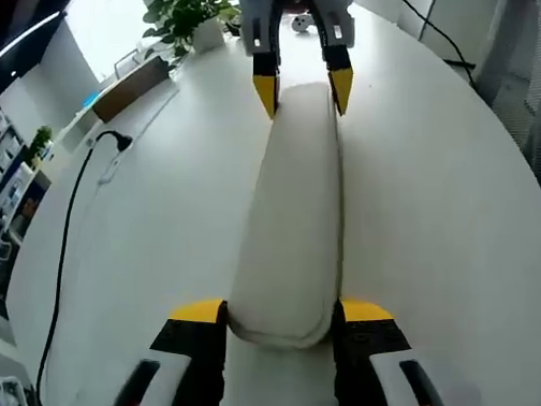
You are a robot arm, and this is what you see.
Is the spot at pixel column 300, row 88 or the long cream closed cutlery case @ column 291, row 227 the nearer one?
The long cream closed cutlery case @ column 291, row 227.
For this image, determine the depth of the white table @ column 457, row 216. [cm] A rough figure will do.
Approx. 12 cm.
Could you estimate how far the spot at pixel column 143, row 69 is from the camera in cm? A rough figure will do.
Approx. 59 cm.
Of the spot at pixel column 184, row 160 and the spot at pixel column 136, row 330, which sits deeper in the scene?
The spot at pixel column 184, row 160.
How far back from the spot at pixel column 249, row 199 is the spot at pixel column 245, row 130 along the optical axis in cm? A rough figure will do.
Approx. 7 cm.
